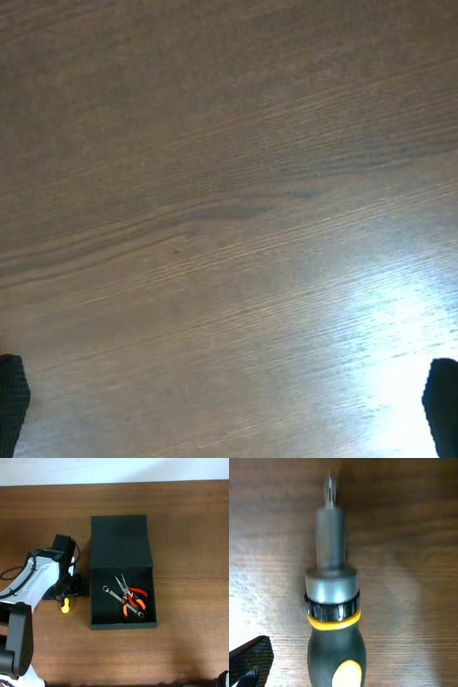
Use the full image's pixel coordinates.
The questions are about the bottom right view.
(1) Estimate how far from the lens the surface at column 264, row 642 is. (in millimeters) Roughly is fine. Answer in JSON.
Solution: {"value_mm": 95}
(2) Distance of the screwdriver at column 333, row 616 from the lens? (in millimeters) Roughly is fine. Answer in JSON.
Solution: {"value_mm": 85}
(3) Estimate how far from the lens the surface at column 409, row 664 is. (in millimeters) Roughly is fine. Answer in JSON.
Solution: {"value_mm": 129}
